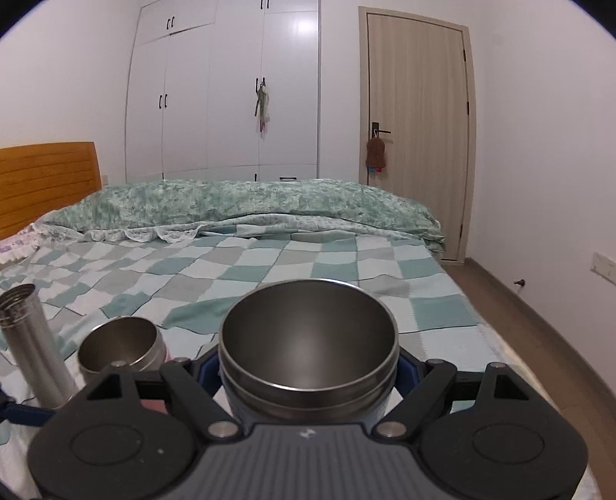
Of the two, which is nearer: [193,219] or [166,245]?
[166,245]

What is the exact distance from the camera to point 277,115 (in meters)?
1.845

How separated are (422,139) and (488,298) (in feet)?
4.009

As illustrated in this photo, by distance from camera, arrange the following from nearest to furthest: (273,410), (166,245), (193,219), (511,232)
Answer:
(273,410) → (166,245) → (193,219) → (511,232)

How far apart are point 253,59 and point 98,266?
1.935m

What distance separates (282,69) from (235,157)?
780mm

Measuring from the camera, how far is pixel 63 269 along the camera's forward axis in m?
0.630

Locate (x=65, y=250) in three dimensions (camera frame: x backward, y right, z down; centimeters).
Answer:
(-74.6, -87.4, -9.8)

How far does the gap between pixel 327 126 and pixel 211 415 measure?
2.125 metres

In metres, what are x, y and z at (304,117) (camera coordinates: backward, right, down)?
(-1.840, -0.037, -1.161)

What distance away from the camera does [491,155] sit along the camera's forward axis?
5.298 ft

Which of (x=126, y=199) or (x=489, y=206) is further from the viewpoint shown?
(x=489, y=206)

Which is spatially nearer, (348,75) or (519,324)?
(519,324)

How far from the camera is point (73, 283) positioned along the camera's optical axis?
53.7 cm

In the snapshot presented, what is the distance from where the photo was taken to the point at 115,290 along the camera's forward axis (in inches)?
20.35

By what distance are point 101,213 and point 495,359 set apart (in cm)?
143.2

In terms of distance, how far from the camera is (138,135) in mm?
1940

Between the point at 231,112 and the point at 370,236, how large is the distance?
1702mm

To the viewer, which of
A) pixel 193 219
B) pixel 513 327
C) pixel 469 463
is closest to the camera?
pixel 469 463

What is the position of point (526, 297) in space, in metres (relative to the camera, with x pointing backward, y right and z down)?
(-1.322, 1.268, 0.110)

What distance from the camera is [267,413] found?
9.3 centimetres

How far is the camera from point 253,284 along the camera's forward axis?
0.560m

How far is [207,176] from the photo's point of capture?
2.047m
